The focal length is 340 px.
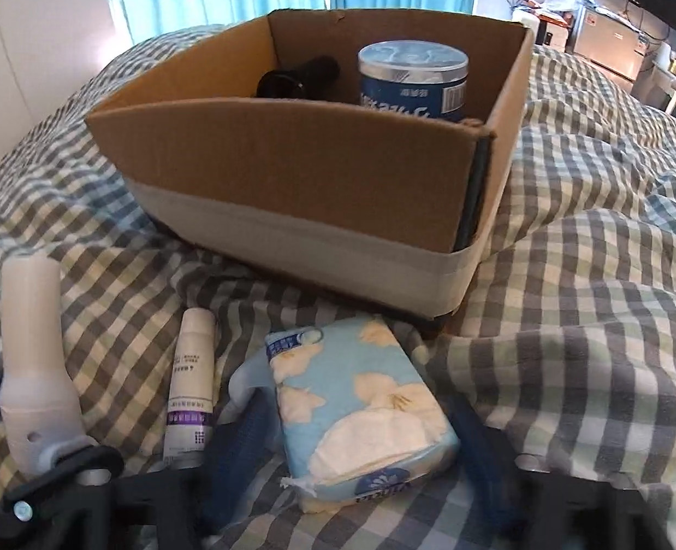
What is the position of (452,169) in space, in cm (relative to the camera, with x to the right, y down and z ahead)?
(2.8, -2.7, 7.7)

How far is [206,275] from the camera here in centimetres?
18.2

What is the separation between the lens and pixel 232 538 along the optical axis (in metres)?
0.090

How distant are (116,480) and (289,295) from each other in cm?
12.1

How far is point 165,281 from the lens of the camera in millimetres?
188

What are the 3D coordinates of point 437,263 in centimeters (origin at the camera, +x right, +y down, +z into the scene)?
(3.3, -0.4, 10.8)

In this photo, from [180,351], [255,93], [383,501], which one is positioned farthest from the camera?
[255,93]

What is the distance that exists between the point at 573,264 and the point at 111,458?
0.764ft

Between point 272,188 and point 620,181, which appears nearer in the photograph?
point 272,188

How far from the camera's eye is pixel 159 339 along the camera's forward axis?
16.8 cm

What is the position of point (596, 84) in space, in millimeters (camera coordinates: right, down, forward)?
(378, -304, 335)

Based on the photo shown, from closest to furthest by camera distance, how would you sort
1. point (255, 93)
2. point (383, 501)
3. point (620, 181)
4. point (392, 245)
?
point (383, 501), point (392, 245), point (620, 181), point (255, 93)

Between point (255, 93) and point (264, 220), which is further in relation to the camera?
point (255, 93)

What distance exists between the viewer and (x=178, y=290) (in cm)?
17.9

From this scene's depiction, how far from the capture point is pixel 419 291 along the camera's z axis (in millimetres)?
126

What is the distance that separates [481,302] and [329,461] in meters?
0.107

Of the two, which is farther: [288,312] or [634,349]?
[288,312]

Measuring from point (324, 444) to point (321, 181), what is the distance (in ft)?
0.258

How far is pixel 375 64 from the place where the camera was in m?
0.154

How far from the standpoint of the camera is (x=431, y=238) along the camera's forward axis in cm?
10.0

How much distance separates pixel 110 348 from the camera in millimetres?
151

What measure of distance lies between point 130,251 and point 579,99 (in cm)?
47.5

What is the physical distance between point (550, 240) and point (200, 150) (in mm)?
184
